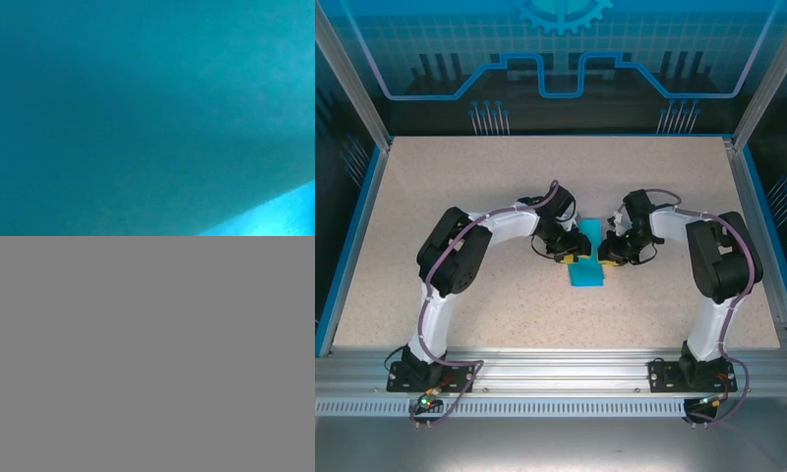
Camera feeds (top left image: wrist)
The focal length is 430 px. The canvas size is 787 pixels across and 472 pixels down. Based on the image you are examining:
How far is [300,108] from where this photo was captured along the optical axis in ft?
0.296

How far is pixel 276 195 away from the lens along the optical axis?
97 mm

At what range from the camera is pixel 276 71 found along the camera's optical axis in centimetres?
8.3

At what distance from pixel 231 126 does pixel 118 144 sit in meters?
0.024

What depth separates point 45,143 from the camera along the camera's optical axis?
0.064 meters

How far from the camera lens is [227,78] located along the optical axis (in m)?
0.077

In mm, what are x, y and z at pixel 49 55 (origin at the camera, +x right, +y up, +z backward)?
(-14, 8, -60)

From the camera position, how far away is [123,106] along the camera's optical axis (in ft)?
0.224

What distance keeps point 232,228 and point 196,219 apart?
12 mm

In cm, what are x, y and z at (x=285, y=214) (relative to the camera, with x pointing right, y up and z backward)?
(3.2, -2.4, -10.2)

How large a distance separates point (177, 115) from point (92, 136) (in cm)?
1.6

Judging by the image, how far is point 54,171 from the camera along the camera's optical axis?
0.216 feet

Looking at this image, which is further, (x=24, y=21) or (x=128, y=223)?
(x=128, y=223)

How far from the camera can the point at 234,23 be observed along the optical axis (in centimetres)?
7.4

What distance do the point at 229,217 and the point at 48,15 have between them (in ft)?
0.186

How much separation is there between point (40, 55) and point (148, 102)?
1.9cm

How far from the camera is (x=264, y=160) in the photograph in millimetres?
90

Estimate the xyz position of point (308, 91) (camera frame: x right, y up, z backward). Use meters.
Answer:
(0.033, 0.006, -0.090)
